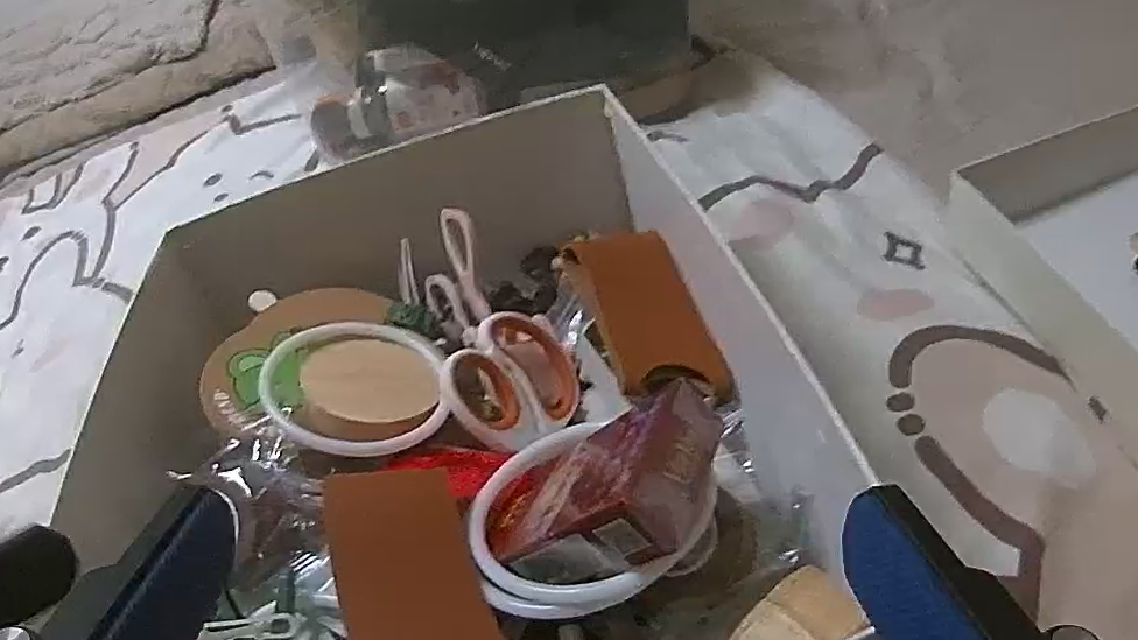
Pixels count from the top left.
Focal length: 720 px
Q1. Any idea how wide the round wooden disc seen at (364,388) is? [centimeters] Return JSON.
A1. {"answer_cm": 6}

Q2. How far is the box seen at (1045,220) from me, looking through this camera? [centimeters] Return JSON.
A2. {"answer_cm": 36}

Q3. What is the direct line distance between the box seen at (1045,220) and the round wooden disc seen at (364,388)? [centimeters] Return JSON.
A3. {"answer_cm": 40}

